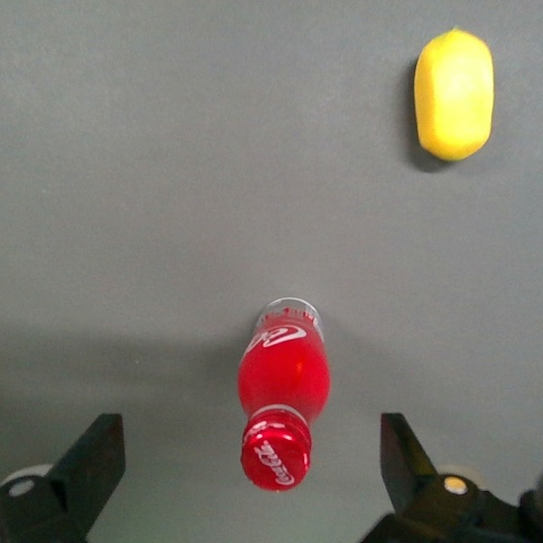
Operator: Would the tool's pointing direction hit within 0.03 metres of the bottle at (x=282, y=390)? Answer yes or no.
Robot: yes
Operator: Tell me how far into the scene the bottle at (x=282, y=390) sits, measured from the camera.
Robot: The bottle at (x=282, y=390) sits about 0.199 metres away.
